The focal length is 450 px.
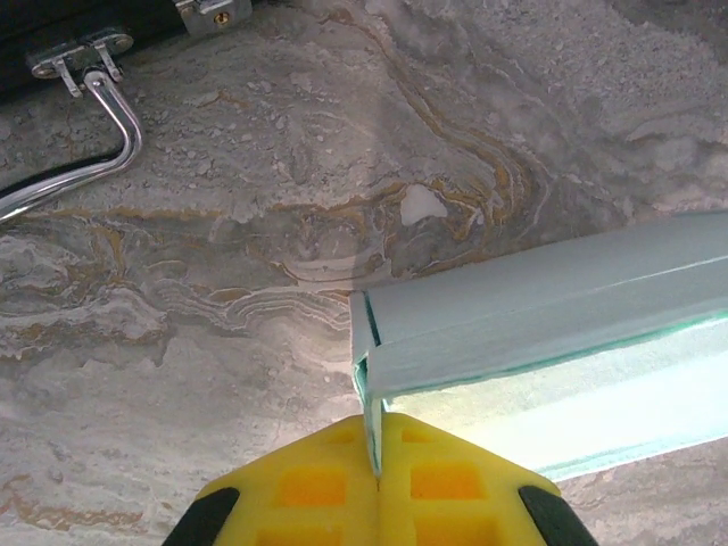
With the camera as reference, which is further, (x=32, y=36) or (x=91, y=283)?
(x=91, y=283)

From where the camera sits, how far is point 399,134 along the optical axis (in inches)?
7.98

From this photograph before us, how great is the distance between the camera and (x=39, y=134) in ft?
0.599

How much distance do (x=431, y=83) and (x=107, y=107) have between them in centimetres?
13.4

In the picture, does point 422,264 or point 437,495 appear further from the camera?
point 422,264

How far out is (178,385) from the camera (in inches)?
7.61

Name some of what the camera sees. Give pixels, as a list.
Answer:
- paper box (546,331)

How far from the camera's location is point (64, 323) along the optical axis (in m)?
0.186

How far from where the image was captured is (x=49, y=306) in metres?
0.185

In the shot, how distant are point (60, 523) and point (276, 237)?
15.3 centimetres

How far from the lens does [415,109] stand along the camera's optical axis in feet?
0.667

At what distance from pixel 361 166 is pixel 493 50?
84mm

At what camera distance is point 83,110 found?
0.184m

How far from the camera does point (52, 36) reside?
146 mm

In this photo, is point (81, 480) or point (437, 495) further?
point (81, 480)

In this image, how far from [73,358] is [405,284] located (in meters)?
0.145

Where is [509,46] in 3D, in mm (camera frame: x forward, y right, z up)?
(208, 66, 107)

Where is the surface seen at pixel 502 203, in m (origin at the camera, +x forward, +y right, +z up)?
(0.210, 0.062, 0.033)
